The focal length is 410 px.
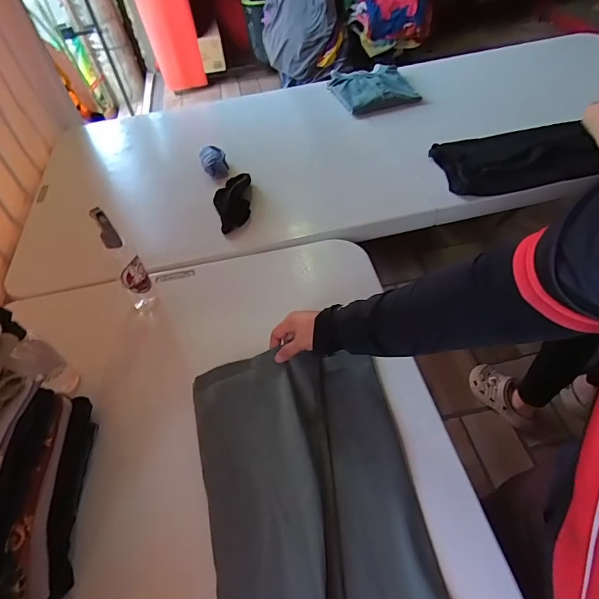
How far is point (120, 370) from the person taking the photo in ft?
2.252

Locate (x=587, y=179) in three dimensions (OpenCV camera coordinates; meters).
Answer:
(0.629, -0.262, 0.898)

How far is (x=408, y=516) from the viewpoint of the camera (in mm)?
489

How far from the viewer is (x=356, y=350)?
55.5cm

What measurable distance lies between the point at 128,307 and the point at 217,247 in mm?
214

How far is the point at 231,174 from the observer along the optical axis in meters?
1.027

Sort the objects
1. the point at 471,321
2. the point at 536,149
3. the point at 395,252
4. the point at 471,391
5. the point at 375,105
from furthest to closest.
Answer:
1. the point at 395,252
2. the point at 471,391
3. the point at 375,105
4. the point at 536,149
5. the point at 471,321

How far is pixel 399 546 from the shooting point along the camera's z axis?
466mm

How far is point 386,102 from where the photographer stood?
116.0 cm

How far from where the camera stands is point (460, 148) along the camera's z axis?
3.185 feet

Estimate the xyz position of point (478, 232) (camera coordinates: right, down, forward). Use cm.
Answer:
(69.7, -26.1, 160.1)

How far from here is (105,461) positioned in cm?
58.2

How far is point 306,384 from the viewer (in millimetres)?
594

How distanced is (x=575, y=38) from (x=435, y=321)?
5.373 ft

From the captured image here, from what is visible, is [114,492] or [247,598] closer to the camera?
[247,598]

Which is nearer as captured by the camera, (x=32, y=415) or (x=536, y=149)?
(x=32, y=415)

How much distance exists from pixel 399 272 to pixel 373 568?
50.91 inches

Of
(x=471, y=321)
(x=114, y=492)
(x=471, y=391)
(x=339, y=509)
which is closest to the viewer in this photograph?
(x=471, y=321)

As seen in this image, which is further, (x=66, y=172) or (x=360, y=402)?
(x=66, y=172)

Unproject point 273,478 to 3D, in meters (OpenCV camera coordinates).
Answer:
(-0.033, 0.227, 0.520)

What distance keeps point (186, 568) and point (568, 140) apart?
112.3 cm

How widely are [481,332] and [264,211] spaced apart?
0.605 metres

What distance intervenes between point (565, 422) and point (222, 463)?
45.41 inches
